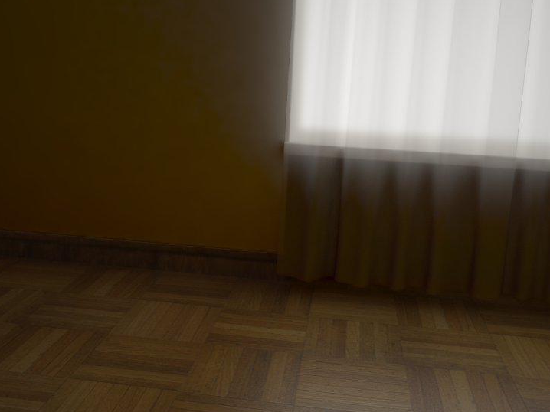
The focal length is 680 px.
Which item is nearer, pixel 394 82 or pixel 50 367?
pixel 50 367

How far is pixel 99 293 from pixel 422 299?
103 cm

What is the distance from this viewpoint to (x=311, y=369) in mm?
1717

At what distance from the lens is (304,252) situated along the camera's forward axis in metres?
2.20

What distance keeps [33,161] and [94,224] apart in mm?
311

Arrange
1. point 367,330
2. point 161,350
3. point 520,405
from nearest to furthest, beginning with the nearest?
1. point 520,405
2. point 161,350
3. point 367,330

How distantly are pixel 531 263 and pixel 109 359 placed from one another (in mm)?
1294

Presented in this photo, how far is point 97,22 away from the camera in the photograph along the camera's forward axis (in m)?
2.23

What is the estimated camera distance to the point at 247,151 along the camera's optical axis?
226cm

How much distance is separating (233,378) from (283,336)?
28 cm

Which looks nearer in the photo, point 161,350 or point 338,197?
point 161,350

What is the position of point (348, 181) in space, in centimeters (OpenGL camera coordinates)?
(23, 8, -216)

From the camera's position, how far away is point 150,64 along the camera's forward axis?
7.35 feet

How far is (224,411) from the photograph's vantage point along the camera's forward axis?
4.92 feet

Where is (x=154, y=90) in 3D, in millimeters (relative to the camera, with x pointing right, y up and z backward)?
(-409, 390, -2256)

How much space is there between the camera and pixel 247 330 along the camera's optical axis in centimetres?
193

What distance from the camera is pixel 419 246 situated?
7.21ft

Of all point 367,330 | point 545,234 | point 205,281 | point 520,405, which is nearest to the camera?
point 520,405

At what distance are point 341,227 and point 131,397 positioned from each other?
92cm

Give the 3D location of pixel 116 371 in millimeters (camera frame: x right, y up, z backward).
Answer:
(-379, -392, -1645)

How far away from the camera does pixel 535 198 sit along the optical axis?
2096mm

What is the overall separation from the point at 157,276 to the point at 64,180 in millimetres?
473

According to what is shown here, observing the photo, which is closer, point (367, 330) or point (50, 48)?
point (367, 330)
